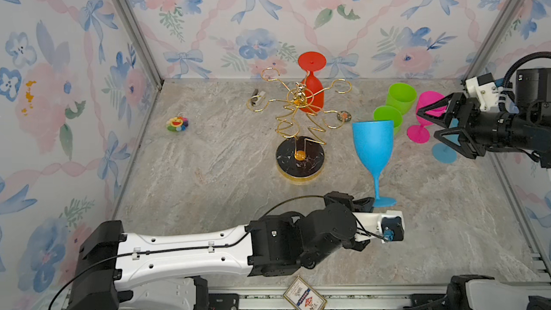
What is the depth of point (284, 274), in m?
0.467
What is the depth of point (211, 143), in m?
1.058
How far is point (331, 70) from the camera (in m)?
1.244
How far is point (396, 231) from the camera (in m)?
0.516
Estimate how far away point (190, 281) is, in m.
0.643
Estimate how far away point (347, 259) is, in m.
0.832
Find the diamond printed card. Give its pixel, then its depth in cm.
(300, 293), 76.7 cm
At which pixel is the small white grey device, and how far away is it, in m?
(257, 94), 1.167 m
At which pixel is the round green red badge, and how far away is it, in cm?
(345, 117), 112.2 cm
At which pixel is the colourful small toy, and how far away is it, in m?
(178, 123), 1.085 m
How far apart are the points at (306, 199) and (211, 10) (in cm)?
76.2
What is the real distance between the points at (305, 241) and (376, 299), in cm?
45.1
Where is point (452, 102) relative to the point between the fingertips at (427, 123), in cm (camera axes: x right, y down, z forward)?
0.8, -3.9, -8.5
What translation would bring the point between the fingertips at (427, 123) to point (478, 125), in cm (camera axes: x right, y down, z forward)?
4.4, 0.0, -10.2
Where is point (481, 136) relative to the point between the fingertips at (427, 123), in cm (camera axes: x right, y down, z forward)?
4.9, 2.0, -10.3
